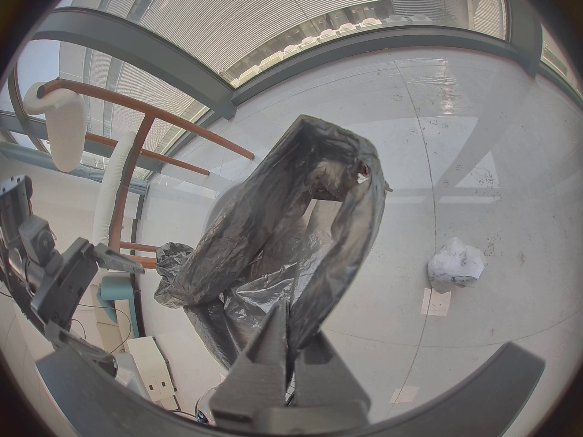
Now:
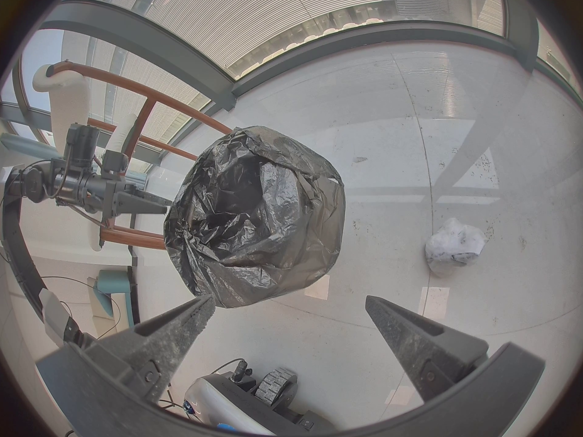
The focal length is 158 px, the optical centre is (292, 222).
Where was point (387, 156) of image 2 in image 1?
[391, 173]
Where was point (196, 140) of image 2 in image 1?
[195, 149]
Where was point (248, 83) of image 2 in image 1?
[248, 91]
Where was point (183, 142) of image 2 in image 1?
[183, 150]
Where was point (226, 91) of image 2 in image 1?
[225, 100]
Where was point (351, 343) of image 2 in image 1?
[355, 354]
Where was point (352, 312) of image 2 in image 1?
[357, 325]
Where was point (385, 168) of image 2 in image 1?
[390, 187]
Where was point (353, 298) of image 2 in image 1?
[357, 312]
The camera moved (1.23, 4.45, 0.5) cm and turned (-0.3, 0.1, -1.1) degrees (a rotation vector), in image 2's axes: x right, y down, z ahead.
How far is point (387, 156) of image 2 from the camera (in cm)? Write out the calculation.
In image 1: (391, 173)
Lens distortion: too large to triangulate
Estimated depth ≈ 32.8 cm
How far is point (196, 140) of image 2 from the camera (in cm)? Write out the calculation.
In image 1: (195, 149)
Lens distortion: too large to triangulate
Estimated depth ≈ 92.2 cm
